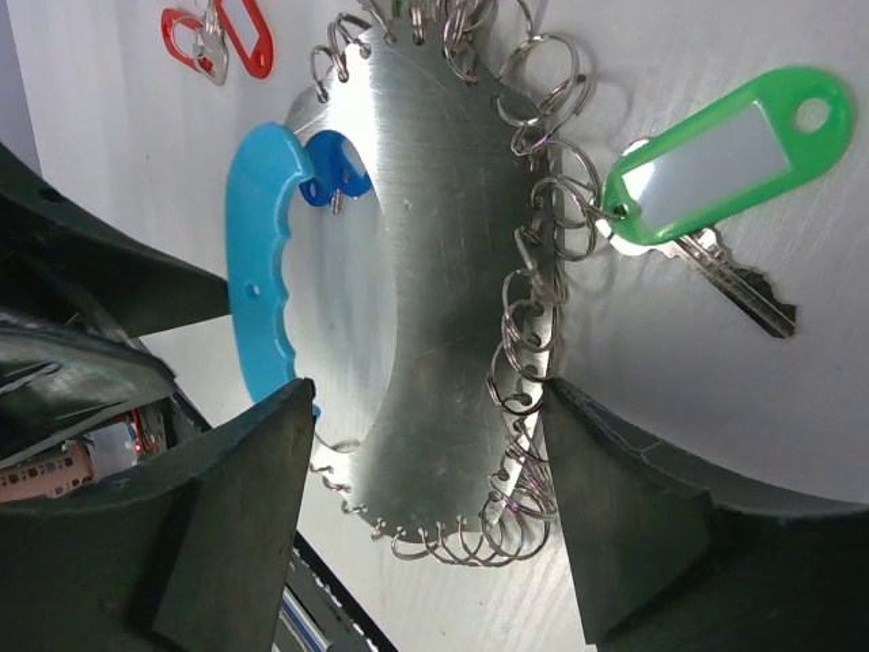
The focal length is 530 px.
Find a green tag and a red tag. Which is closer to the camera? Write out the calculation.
Green tag: at (750, 148), depth ≈ 10.4 cm
Red tag: at (242, 21), depth ≈ 22.0 cm
Comparison: 10.4 < 22.0
Answer: green tag
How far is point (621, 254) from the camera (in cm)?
12.9
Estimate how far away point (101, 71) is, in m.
0.368
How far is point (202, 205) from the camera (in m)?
0.298
